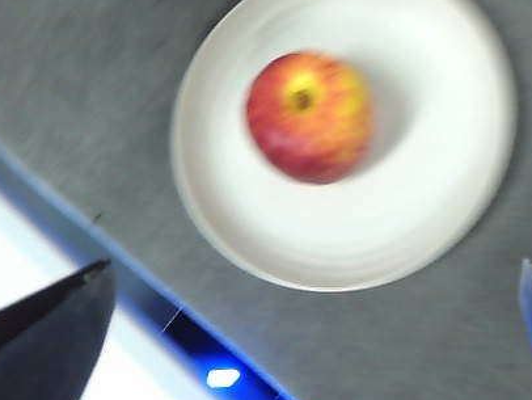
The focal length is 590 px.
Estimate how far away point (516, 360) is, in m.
0.33
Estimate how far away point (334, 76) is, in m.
0.31
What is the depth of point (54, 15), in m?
0.43
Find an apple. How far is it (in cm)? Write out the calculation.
Location: (309, 116)
Edge pixels: (309, 51), (309, 181)
Size in the image = 181 - 51 = 130 px
Real size ≈ 6.9 cm
Distance from the camera = focal length · real size / size in the image = 590 · 6.9 / 130 = 31.3 cm
